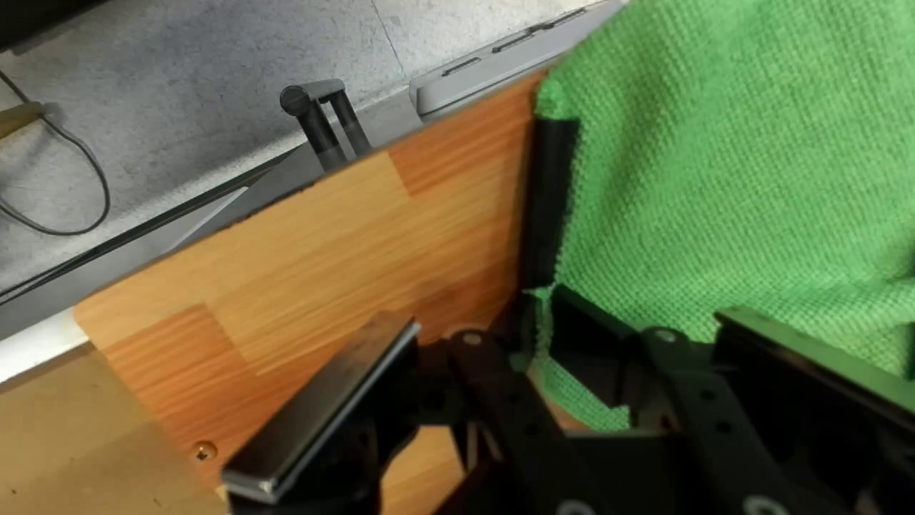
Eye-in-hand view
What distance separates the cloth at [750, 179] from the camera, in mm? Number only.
155
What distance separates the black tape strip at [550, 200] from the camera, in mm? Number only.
155
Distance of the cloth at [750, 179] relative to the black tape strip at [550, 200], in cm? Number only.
5.9
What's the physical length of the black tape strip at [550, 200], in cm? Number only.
5.0
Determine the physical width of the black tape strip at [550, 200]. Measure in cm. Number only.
1.3
